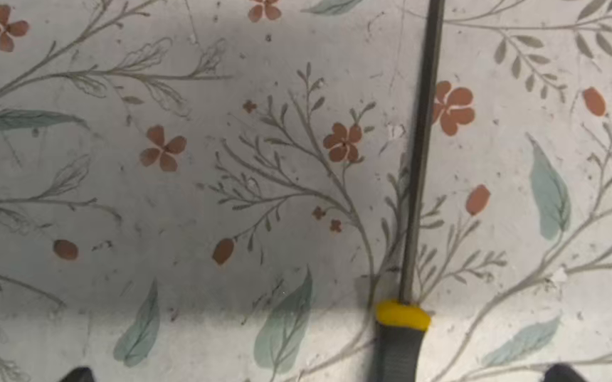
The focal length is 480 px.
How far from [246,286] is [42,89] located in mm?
88

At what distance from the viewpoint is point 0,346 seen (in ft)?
0.528

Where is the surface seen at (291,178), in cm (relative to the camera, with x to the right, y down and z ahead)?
(-0.4, -0.4, 15.6)

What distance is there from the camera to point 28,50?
15.2 centimetres

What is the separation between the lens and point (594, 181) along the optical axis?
0.155m

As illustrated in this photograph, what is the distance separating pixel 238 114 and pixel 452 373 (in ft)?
0.339

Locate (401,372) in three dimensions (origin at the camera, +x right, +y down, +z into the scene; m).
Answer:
(0.028, 0.049, 0.149)

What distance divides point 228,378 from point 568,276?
113 mm

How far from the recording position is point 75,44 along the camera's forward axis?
152 mm

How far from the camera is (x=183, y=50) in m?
0.152

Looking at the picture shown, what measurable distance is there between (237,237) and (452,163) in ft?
0.239

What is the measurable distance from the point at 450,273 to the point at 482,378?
0.107 ft

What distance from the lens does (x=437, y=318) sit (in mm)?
160

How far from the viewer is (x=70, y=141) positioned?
15.5 centimetres

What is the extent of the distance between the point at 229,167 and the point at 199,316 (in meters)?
0.045

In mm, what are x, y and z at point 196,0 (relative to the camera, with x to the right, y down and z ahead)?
(-36, -58, 151)

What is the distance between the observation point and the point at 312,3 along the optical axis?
150 mm

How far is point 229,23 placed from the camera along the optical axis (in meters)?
0.151
